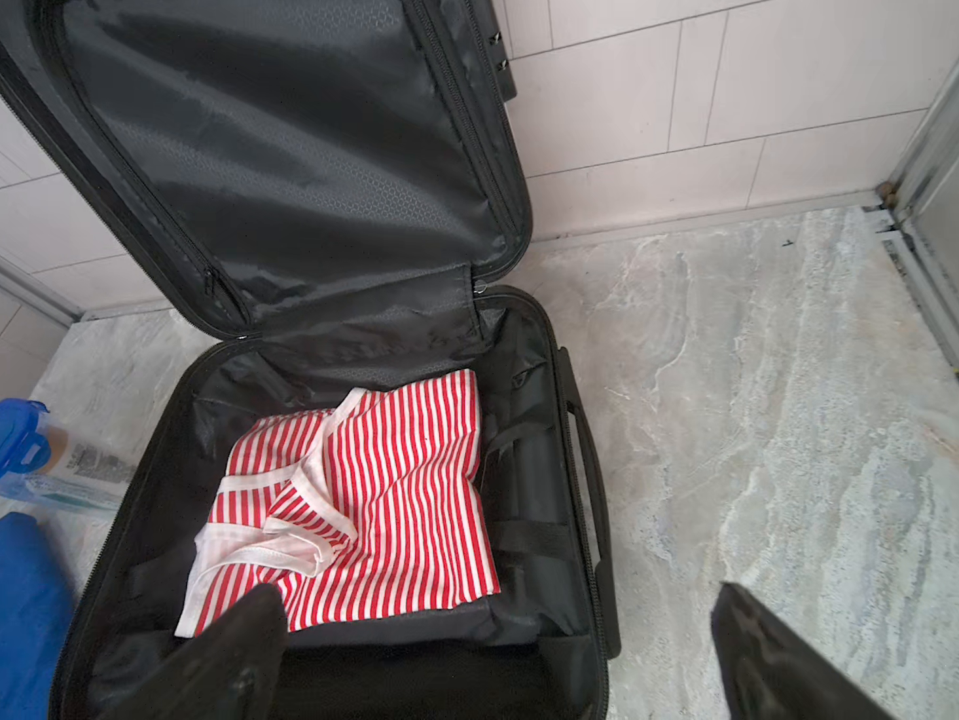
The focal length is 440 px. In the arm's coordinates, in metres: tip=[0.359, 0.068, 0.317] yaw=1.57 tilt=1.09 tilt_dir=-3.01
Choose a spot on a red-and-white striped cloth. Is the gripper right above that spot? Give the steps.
Red-and-white striped cloth: pixel (345, 513)
Where the gripper would land: (570, 658)
Offset right in the image ≈ -0.201 m
Offset up in the image ≈ 0.114 m
Image right, in the arm's axes = (cos(yaw), sin(yaw)) = (cos(1.57), sin(1.57)) = (0.001, 1.000)
Image up, in the arm's axes = (-sin(yaw), cos(yaw)) = (-1.000, 0.001)
Move = offset right · image right + offset up · image up = -0.201 · (0.001, 1.000) + 0.114 · (-1.000, 0.001) = (-0.114, -0.201) m
New position = tip + move = (0.359, 0.068) + (-0.114, -0.201) = (0.245, -0.133) m
Distance to move = √((-0.114)² + (-0.201)²) = 0.231 m
Lined up (within 0.02 m)? 0.231 ≥ 0.02, so no
